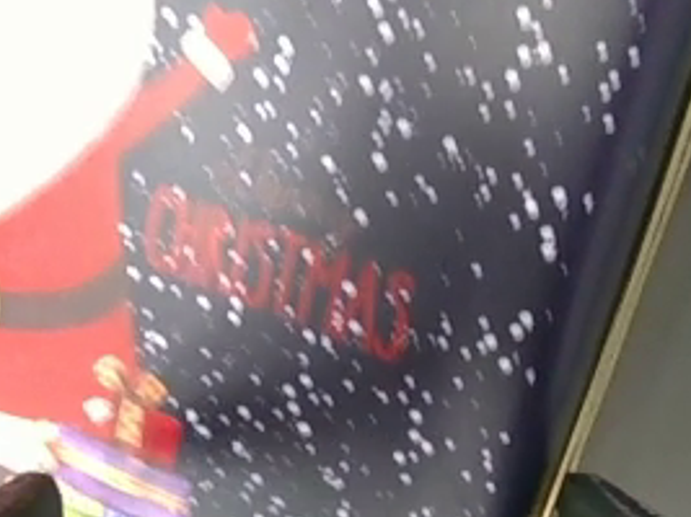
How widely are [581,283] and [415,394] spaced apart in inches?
1.04

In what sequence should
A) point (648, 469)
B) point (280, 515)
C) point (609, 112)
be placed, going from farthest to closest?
point (648, 469) > point (280, 515) > point (609, 112)

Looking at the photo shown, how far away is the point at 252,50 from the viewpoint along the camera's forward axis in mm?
136

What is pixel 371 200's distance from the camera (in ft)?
0.437

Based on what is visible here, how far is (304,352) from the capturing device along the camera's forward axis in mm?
141

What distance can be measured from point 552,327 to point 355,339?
26 mm

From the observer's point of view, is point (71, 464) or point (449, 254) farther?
point (71, 464)

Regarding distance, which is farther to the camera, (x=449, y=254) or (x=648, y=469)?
(x=648, y=469)

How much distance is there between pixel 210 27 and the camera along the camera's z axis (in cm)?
13.8

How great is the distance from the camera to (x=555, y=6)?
12.0 cm

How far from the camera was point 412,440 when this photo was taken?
137 mm

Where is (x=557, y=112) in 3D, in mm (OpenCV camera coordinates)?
(25, -17, 123)

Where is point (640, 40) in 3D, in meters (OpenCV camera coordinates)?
(0.034, -0.025, 0.119)

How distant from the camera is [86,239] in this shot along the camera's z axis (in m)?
0.151

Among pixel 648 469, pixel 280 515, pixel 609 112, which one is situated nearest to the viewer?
pixel 609 112

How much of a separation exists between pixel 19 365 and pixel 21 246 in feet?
0.063

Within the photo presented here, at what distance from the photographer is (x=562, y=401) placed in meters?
0.133

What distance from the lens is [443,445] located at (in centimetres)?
13.5

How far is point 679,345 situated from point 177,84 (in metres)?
0.100

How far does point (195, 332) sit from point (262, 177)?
0.025 m

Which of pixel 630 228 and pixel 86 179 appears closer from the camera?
pixel 630 228

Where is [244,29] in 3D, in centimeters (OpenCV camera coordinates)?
(-1.3, -3.0, 13.6)

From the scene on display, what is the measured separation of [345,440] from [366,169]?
1.48 inches
